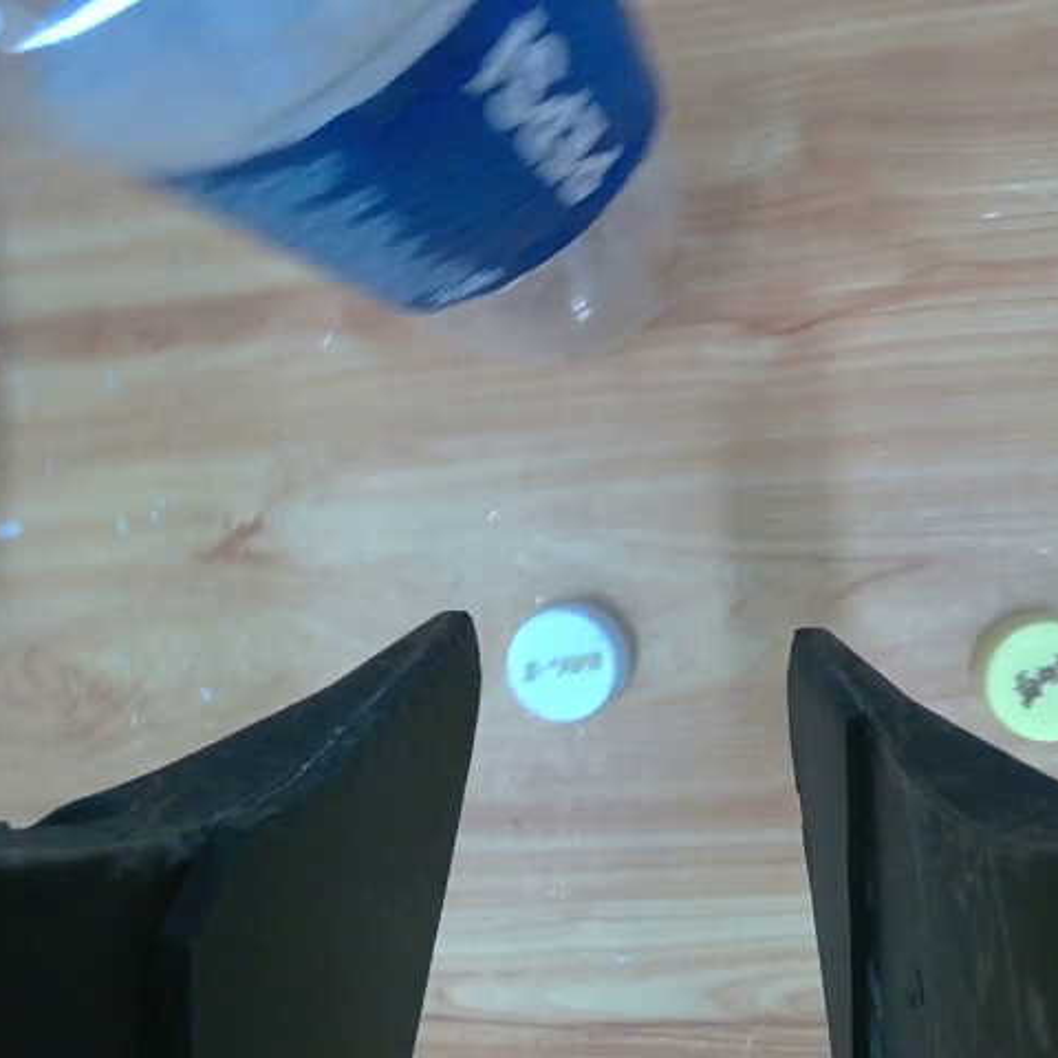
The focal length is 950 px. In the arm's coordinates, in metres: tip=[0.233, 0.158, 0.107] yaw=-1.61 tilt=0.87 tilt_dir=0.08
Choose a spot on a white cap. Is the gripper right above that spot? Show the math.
White cap: at (569, 651)
Where the gripper would land: (702, 588)
Offset right in the picture ≈ -0.031 m
Offset up in the picture ≈ -0.015 m
Picture right, in the arm's axes = (cos(yaw), sin(yaw)) = (cos(-1.61), sin(-1.61)) = (-0.039, -0.999)
Picture up, in the arm's axes = (-sin(yaw), cos(yaw)) = (0.999, -0.039)
Move = offset right × picture right + offset up × picture up = -0.031 × (-0.039, -0.999) + (-0.015) × (0.999, -0.039) = (-0.014, 0.032) m
Goal = tip + move = (0.233, 0.158) + (-0.014, 0.032) = (0.219, 0.190) m
Length of the move = √((-0.014)² + 0.032²) = 0.035 m
Lined up (within 0.02 m)? 0.035 ≥ 0.02, so no
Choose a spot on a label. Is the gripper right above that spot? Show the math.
Label: at (446, 186)
Where the gripper would land: (702, 588)
Offset right in the picture ≈ -0.024 m
Offset up in the picture ≈ 0.067 m
Picture right, in the arm's axes = (cos(yaw), sin(yaw)) = (cos(-1.61), sin(-1.61)) = (-0.039, -0.999)
Picture up, in the arm's axes = (-sin(yaw), cos(yaw)) = (0.999, -0.039)
Move = offset right × picture right + offset up × picture up = -0.024 × (-0.039, -0.999) + 0.067 × (0.999, -0.039) = (0.068, 0.021) m
Goal = tip + move = (0.233, 0.158) + (0.068, 0.021) = (0.301, 0.179) m
Length of the move = √(0.068² + 0.021²) = 0.071 m
Lined up (within 0.02 m)? 0.071 ≥ 0.02, so no
